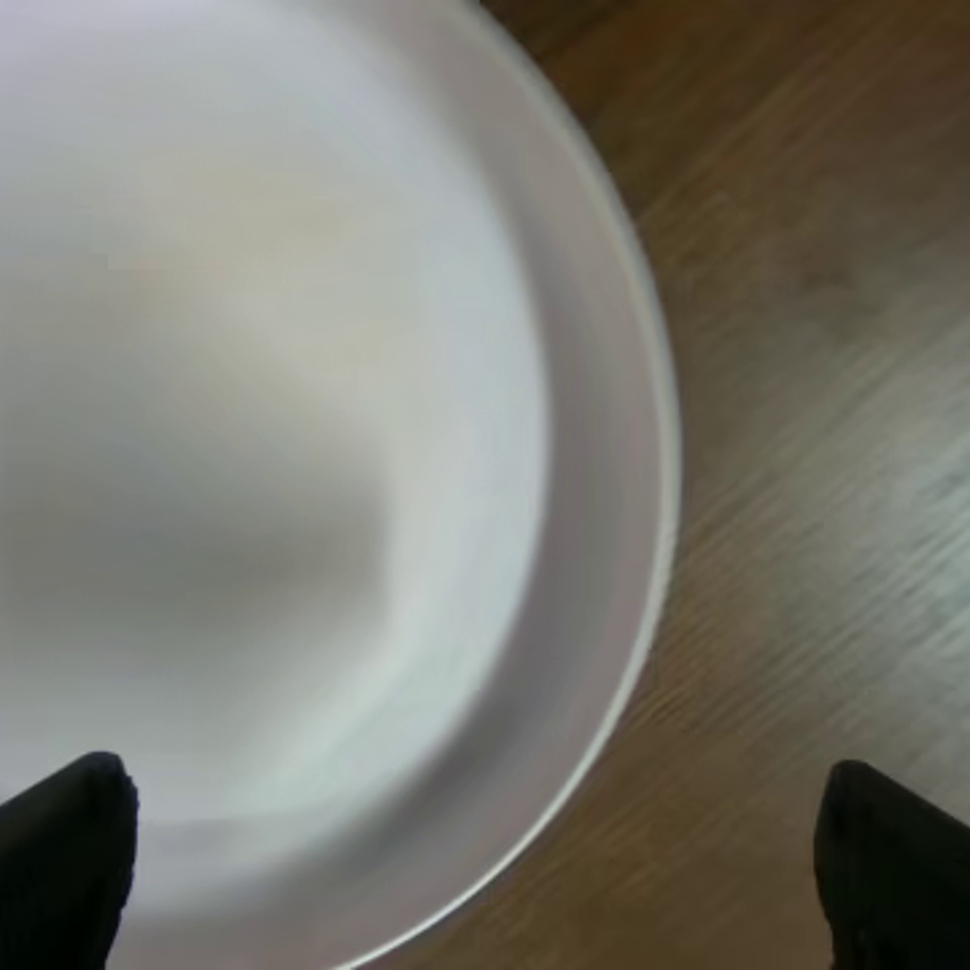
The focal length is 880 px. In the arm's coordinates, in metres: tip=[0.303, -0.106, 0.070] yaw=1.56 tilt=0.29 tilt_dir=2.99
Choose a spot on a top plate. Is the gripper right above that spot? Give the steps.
Top plate: pixel (130, 462)
Where the gripper would land: (456, 607)
Offset right in the picture ≈ -0.062 m
Offset up in the picture ≈ 0.027 m
Picture right, in the arm's axes = (cos(yaw), sin(yaw)) = (cos(1.56), sin(1.56)) = (0.011, 1.000)
Picture up, in the arm's axes = (-sin(yaw), cos(yaw)) = (-1.000, 0.011)
Move = offset right · picture right + offset up · picture up = -0.062 · (0.011, 1.000) + 0.027 · (-1.000, 0.011) = (-0.028, -0.062) m
Goal = tip + move = (0.303, -0.106) + (-0.028, -0.062) = (0.275, -0.168) m
Distance to move = √((-0.028)² + (-0.062)²) = 0.068 m
Lined up (within 0.02 m)? 0.068 ≥ 0.02, so no
